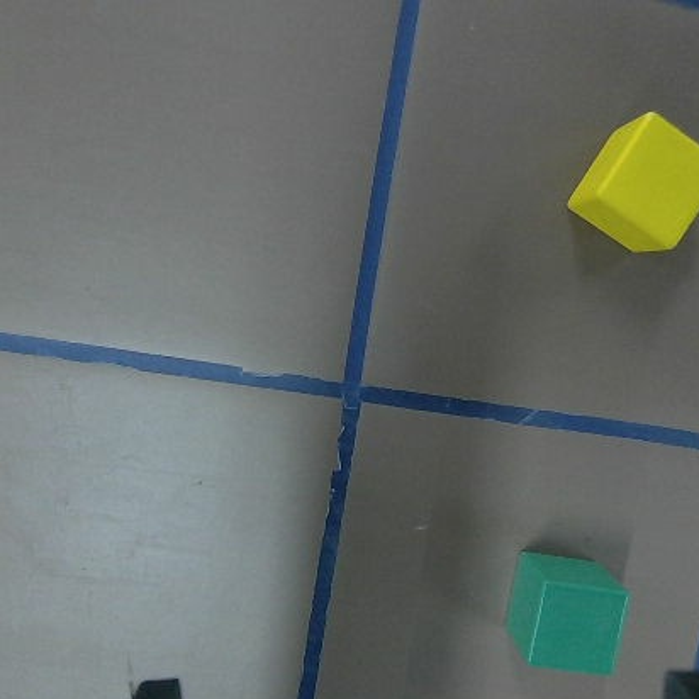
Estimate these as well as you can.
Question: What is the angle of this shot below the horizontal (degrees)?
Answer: 84 deg.

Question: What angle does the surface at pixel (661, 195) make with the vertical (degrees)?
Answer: 89 deg.

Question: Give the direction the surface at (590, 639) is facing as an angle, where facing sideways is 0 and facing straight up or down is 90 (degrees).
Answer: 89 deg.

